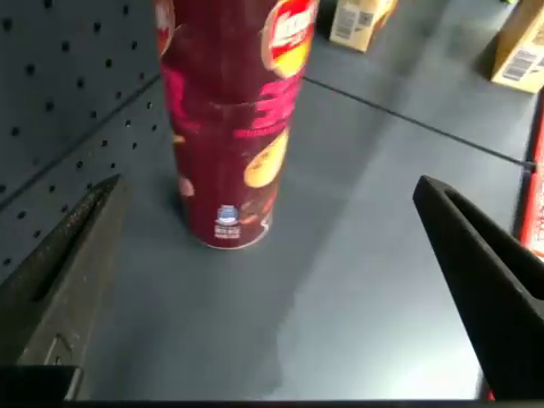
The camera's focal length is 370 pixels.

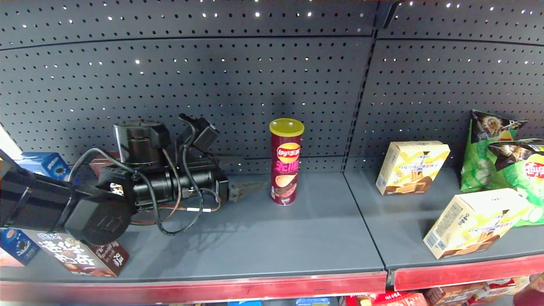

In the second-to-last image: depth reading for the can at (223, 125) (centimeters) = 17.0
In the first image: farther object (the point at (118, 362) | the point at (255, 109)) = point at (118, 362)
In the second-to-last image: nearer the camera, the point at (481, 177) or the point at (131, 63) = point at (131, 63)
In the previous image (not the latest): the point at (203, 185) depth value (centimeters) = 20.5
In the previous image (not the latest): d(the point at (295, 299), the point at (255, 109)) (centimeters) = 12.7
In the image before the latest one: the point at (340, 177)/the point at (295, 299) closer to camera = point at (295, 299)
